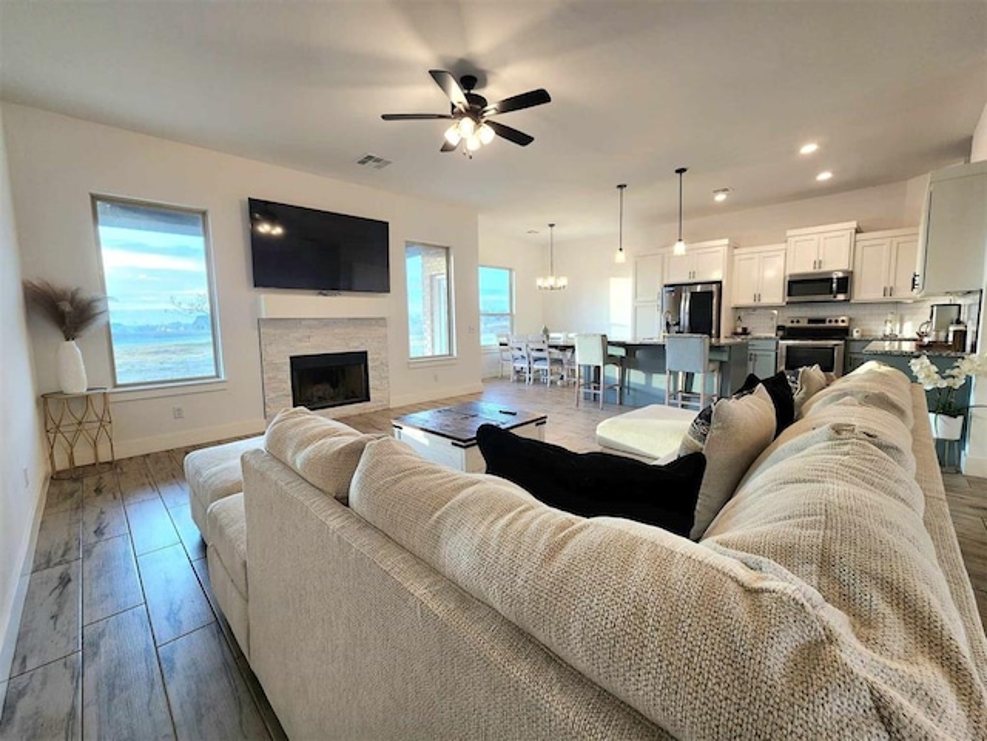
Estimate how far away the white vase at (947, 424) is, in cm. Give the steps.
Edge pixels: (930, 424), (962, 424)
Real span ≈ 23.8 cm
Apparent span = 962 - 930 = 32 px
Focal length ≈ 420 px
Depth = focal length × real span / apparent span = 420 × 23.8 / 32 = 312.4 cm
